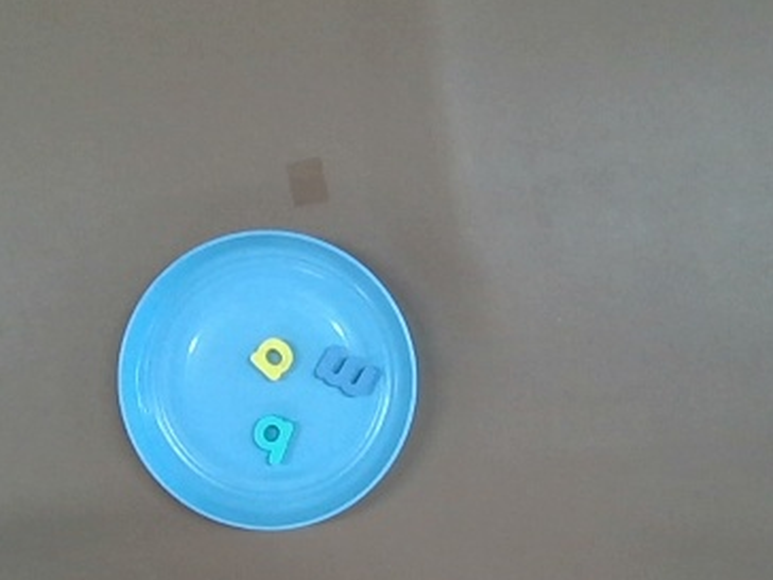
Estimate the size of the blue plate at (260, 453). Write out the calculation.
Physical size ≈ 19.8 cm
Opposite edges: (268, 232), (268, 530)
Size in pixels = 530 - 232 = 298 px
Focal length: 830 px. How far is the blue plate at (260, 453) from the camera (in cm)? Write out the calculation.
Depth = focal length · physical size / size in pixels = 830 · 19.8 / 298 = 55.1 cm
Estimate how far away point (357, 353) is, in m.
0.56
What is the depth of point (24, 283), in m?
0.56
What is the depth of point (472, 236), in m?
0.56
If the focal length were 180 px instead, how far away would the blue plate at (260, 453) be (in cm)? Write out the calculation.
Depth = focal length · physical size / size in pixels = 180 · 19.8 / 298 = 12.0 cm
